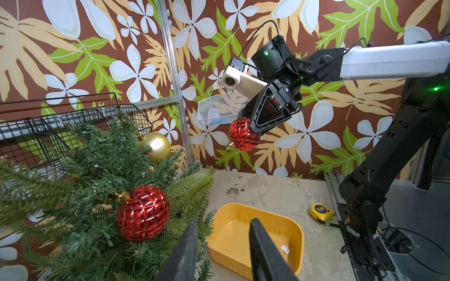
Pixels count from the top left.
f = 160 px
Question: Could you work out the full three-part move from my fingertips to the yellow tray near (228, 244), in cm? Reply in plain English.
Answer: 1.4 cm right, 37.4 cm down and 21.6 cm forward from the fingertips.

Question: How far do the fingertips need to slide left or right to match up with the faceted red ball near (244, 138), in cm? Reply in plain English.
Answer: About 3.3 cm right, I think.

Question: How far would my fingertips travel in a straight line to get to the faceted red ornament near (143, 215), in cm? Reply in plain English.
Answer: I'd put it at 10.8 cm.

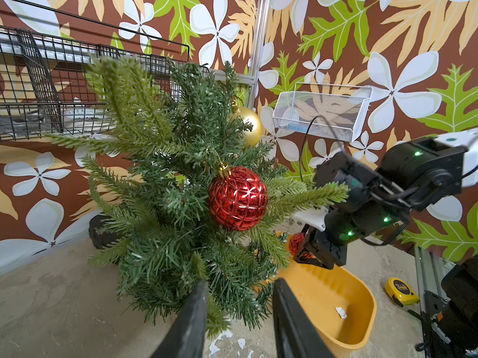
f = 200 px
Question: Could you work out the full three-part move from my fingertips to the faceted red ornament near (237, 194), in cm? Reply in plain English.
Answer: 0.3 cm left, 0.3 cm up and 7.6 cm forward from the fingertips.

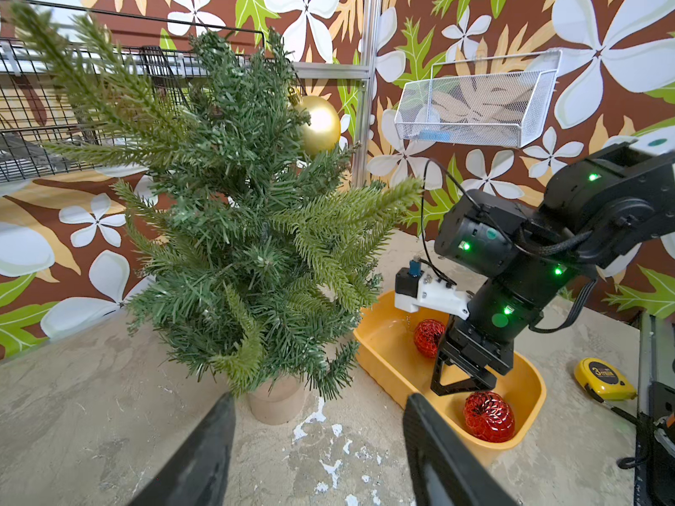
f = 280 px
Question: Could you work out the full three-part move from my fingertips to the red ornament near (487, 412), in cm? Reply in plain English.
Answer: 19.8 cm right, 22.4 cm down and 15.6 cm forward from the fingertips.

